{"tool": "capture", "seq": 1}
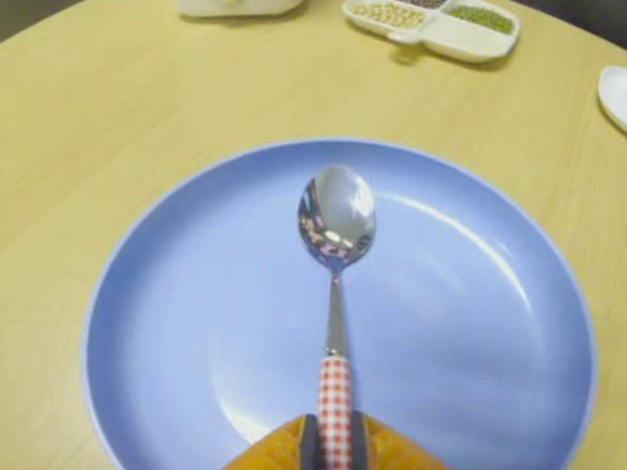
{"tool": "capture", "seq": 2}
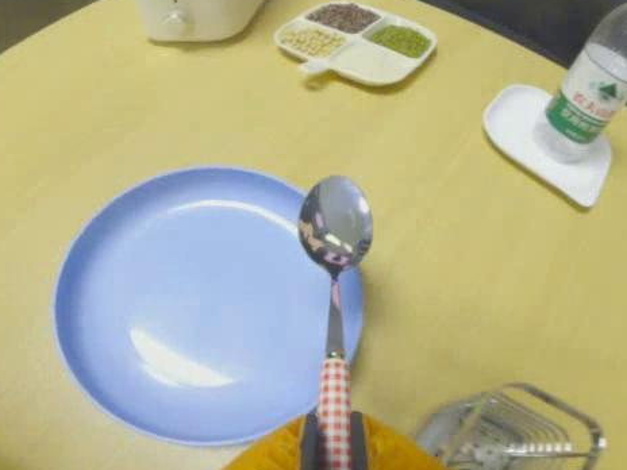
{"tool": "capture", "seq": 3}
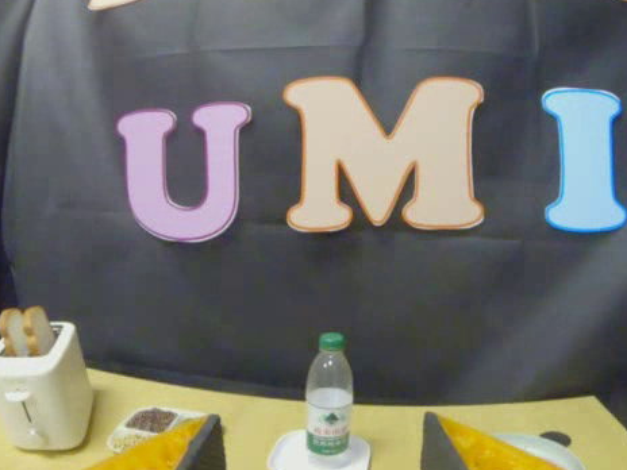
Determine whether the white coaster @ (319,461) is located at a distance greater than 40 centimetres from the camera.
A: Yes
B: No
A
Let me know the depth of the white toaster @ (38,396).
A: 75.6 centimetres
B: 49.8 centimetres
B
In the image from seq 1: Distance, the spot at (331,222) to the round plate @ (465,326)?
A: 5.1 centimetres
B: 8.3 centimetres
B
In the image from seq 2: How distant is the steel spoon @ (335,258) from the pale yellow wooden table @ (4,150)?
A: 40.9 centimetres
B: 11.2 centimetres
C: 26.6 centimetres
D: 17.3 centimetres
A
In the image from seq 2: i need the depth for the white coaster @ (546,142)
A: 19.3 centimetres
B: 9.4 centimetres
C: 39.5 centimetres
C
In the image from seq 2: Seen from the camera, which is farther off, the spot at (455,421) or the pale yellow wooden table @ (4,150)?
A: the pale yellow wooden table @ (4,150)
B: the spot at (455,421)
A
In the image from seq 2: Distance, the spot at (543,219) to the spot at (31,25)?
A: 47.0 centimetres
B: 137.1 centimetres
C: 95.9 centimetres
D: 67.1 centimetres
C
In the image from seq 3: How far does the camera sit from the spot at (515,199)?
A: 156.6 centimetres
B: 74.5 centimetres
B
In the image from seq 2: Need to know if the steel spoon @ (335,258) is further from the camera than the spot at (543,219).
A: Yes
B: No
B
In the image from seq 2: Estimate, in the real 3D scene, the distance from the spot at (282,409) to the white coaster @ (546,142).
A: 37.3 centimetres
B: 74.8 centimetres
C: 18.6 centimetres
A
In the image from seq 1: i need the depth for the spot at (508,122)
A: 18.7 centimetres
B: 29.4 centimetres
B
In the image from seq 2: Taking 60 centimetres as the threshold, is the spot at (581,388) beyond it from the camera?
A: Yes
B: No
B
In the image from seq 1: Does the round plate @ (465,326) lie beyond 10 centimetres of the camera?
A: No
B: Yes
B
